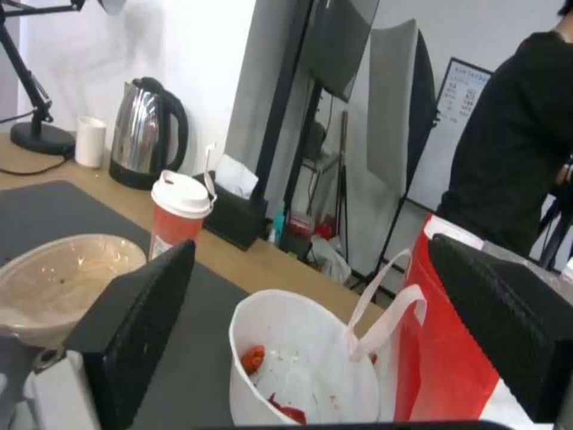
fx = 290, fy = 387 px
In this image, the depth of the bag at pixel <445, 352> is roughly 27 centimetres.
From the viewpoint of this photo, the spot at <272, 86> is 101 centimetres away.
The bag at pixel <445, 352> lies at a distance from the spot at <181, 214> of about 35 centimetres.
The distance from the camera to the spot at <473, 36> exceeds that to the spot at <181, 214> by 207 centimetres.
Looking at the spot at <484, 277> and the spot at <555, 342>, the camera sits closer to the spot at <555, 342>.
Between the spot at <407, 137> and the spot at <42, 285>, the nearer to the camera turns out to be the spot at <42, 285>.
